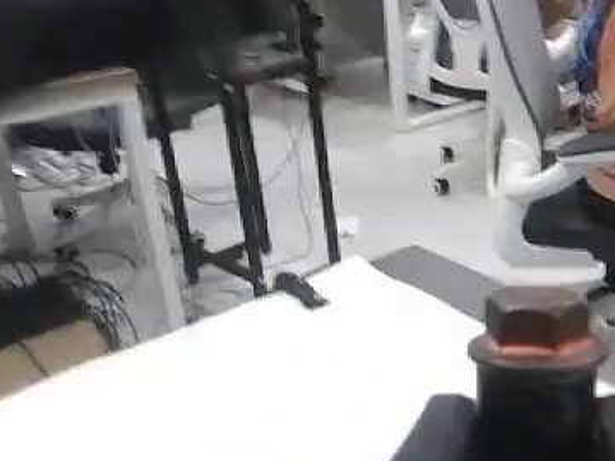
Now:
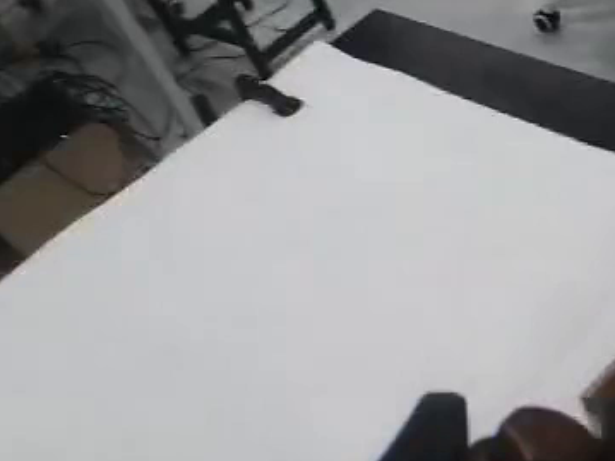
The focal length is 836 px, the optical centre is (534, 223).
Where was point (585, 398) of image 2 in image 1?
out of view
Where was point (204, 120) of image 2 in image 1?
hidden
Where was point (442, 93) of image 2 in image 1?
[454, 311]
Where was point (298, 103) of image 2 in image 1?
[323, 301]
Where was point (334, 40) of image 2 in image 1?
[367, 257]
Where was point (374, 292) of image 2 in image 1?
[361, 460]
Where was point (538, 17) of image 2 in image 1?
hidden
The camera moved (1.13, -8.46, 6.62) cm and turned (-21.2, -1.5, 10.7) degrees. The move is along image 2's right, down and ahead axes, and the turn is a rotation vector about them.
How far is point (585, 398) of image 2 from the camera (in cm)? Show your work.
In image 1: out of view, so can't triangulate
Depth ≈ 41.4 cm
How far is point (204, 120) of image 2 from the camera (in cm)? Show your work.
In image 1: hidden, so can't triangulate
Depth ≈ 204.9 cm
